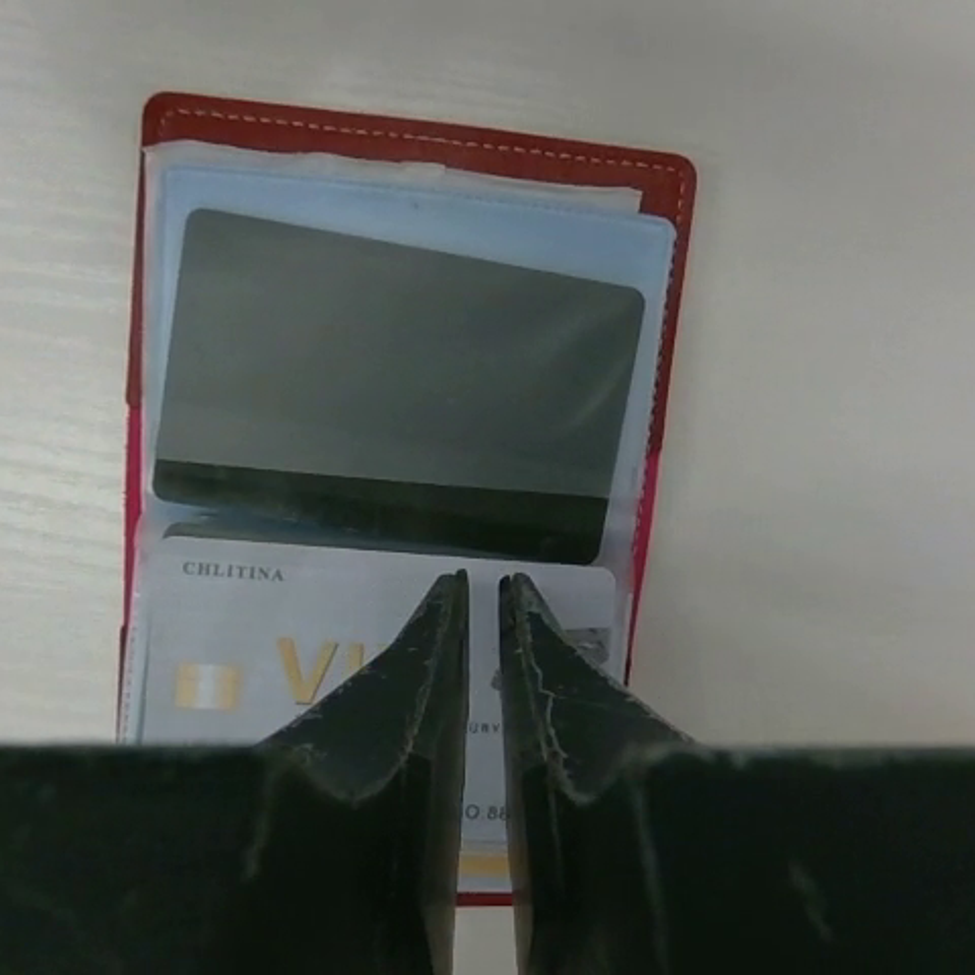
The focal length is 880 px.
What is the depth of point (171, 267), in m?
0.155
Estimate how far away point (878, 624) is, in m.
0.193
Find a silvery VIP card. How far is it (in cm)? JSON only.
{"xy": [271, 618], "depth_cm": 16.2}
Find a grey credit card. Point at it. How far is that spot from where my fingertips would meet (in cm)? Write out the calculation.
Where the fingertips would meet: pixel (481, 589), depth ~ 15.0 cm
Grey credit card: pixel (403, 376), depth ~ 16.4 cm
Forward = object depth - fingertip depth = 16.4 - 15.0 = 1.4 cm
Right of the fingertips ~ -1.5 cm
Down from the fingertips ~ -3.8 cm
Distance = sqrt(forward**2 + right**2 + down**2) = sqrt(1.4**2 + (-1.5)**2 + (-3.8)**2) = 4.3 cm
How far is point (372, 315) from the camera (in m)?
0.161
